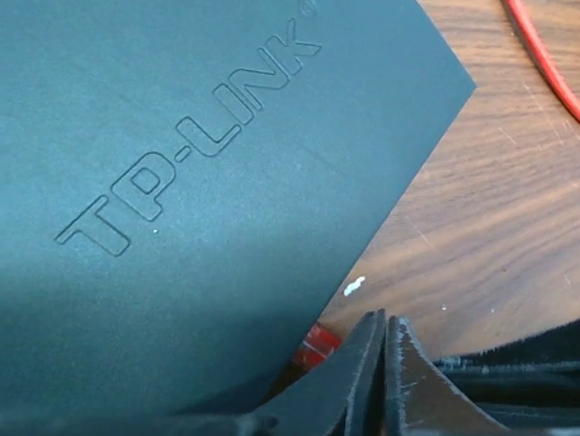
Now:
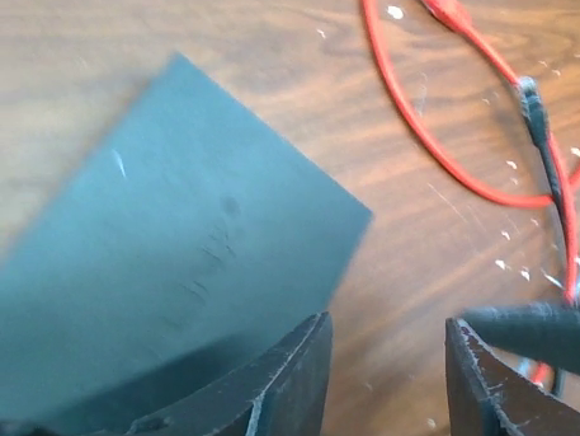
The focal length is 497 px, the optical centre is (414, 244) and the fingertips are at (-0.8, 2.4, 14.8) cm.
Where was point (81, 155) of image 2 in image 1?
out of view
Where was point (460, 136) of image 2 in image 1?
[557, 42]
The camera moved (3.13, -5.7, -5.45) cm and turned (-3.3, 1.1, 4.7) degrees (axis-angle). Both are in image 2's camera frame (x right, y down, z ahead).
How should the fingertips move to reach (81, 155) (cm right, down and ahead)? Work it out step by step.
Match in image 1: out of view, so can't triangulate
Depth by eye ≈ 17.3 cm
Right of the camera ≈ -11.8 cm
Down from the camera ≈ -3.1 cm
From the fingertips = (right, down, depth) - fingertips = (-11.8, -3.1, 17.3) - (-0.8, 2.4, 14.8) = (-11.0, -5.5, 2.5) cm
Would the fingertips close on that exact spot? no
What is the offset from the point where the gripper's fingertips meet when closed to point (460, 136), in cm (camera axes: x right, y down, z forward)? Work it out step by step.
Match in image 1: (557, 42)
Lens distortion: small
Corrected for the turn = (557, 42) rotated by (3.3, -1.1, -4.7) degrees = (532, -2)
Shift in y = -2 - 136 = -138 px
Pixels from centre = -2 - 244 = -246 px
Depth = (focal length * move down - pixels from centre * move ahead) / shift = (497 * (-5.7) - (-246) * (-5.45)) / (-138) = (-2832.9 - 1340.7) / (-138) = -4173.6 / (-138) = 30.2 cm
Right of the camera = (x - centre x) * depth / focal length = (460 - 414) * 30.2 / 497 = 2.8 cm
Down from the camera = (y - centre y) * depth / focal length = (136 - 244) * 30.2 / 497 = -6.6 cm
From the fingertips = (right, down, depth) - fingertips = (2.8, -6.6, 30.2) - (-0.8, 2.4, 14.8) = (3.6, -9.0, 15.4) cm
Would the fingertips close on that exact spot? no
